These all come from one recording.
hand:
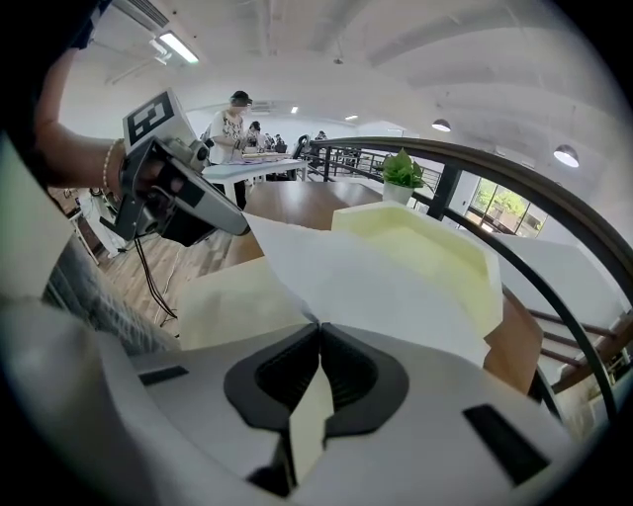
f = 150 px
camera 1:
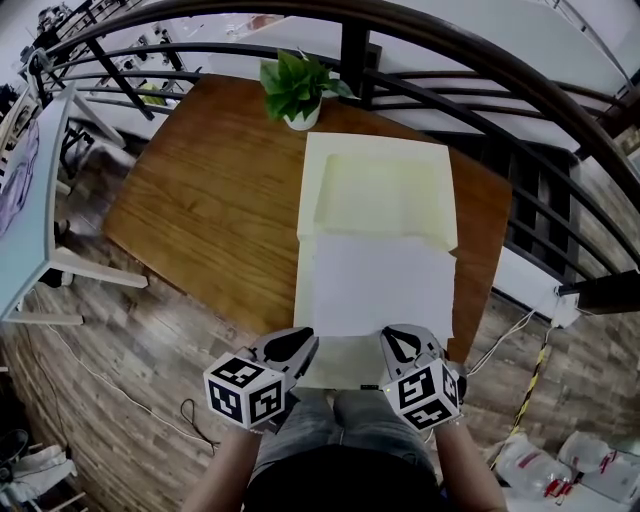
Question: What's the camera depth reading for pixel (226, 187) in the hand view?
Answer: approx. 0.877m

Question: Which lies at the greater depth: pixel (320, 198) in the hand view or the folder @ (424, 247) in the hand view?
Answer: pixel (320, 198) in the hand view

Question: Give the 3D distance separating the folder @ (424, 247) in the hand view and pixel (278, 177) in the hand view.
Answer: approx. 2.493m

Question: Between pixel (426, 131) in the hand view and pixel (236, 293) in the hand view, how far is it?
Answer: approx. 5.651m

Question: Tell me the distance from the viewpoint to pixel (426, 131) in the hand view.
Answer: approx. 3.105m

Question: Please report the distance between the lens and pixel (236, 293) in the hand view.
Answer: approx. 0.180m

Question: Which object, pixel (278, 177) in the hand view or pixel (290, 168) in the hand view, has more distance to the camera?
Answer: pixel (278, 177) in the hand view

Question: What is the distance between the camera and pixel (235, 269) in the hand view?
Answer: approx. 0.214m

